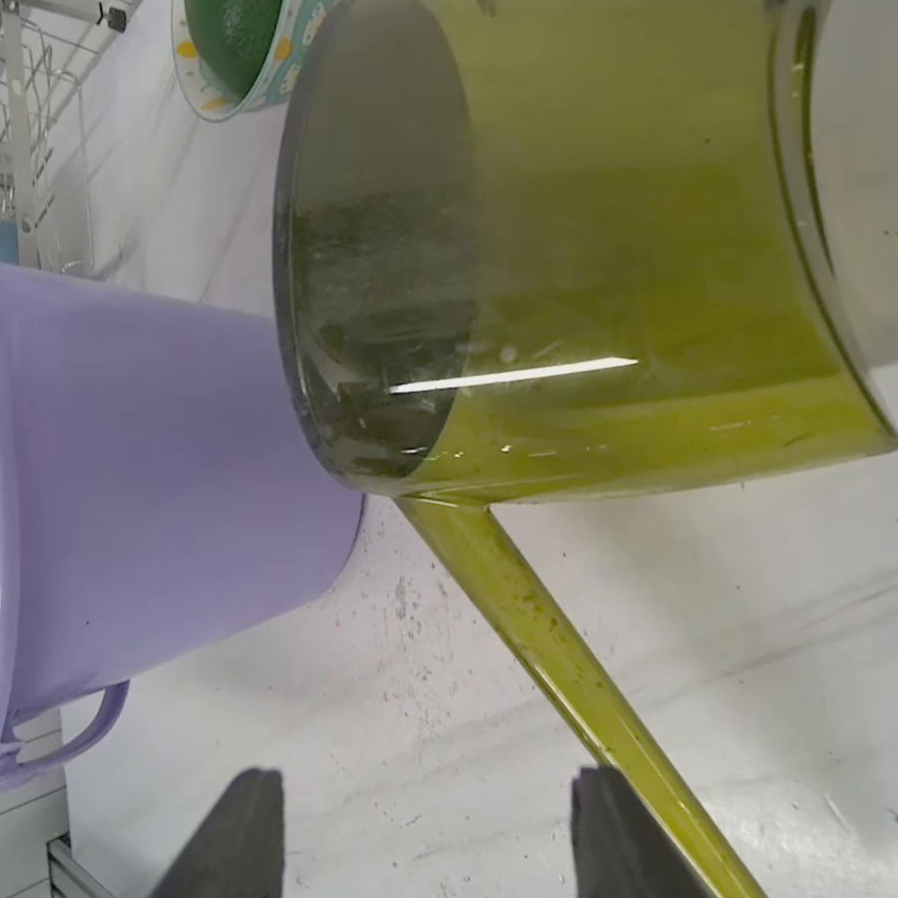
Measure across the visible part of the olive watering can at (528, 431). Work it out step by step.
Real span ≈ 15.4 cm
Edges: (317, 453), (876, 395)
Span in pixels = √((876 − 317)² + (453 − 395)²) = 562 px
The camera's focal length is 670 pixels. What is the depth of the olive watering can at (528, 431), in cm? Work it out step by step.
Distance = focal length × real span / span in pixels = 670 × 15.4 / 562 = 18.4 cm
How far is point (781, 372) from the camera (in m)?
0.15
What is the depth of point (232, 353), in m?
0.30
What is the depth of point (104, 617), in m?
0.25
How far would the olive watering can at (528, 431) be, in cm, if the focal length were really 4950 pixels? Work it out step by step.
Distance = focal length × real span / span in pixels = 4950 × 15.4 / 562 = 135.6 cm
